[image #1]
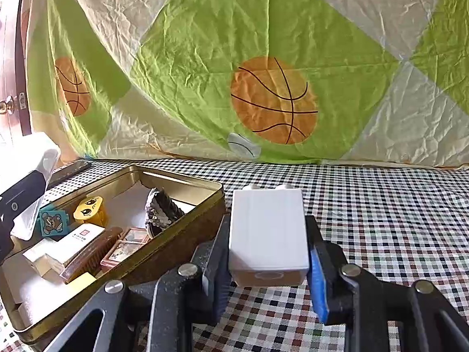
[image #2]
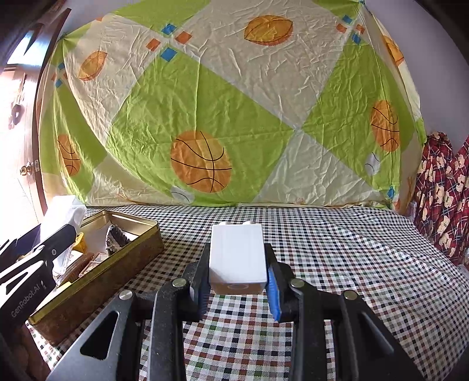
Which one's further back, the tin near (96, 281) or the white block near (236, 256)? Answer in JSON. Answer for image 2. {"answer": "tin"}
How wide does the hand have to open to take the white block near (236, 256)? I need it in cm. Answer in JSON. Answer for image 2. {"answer_cm": 3.1}
